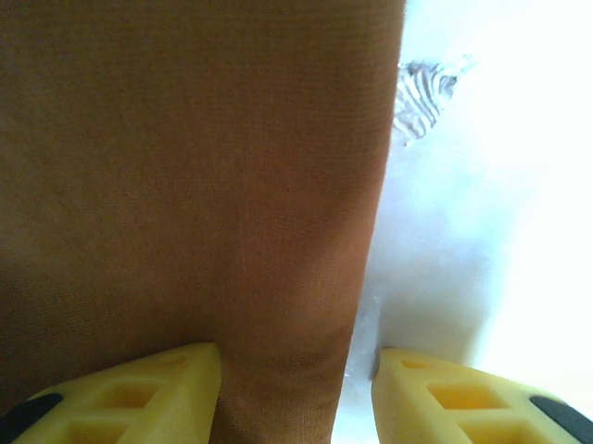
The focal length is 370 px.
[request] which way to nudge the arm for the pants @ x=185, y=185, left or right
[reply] left
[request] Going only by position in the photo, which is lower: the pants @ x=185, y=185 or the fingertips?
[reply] the fingertips
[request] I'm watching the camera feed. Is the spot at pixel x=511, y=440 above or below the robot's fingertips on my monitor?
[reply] below
